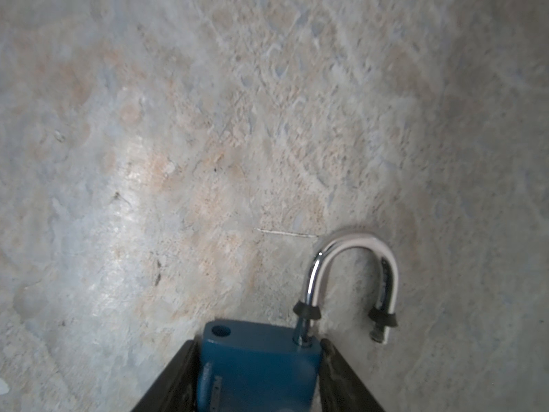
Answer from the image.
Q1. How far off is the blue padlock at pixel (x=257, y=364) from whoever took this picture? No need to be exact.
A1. It's about 8 centimeters away.

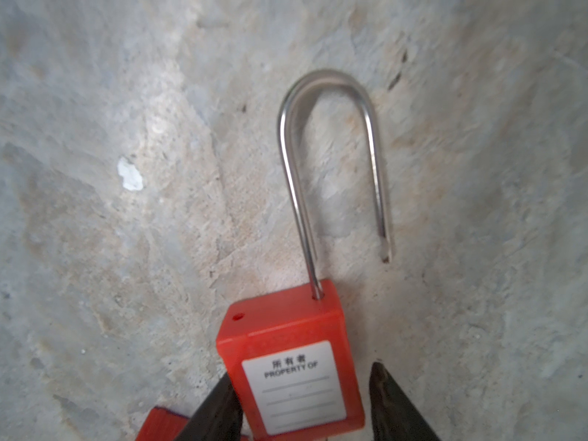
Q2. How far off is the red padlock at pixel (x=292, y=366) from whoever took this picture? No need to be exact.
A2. It's about 7 centimeters away.

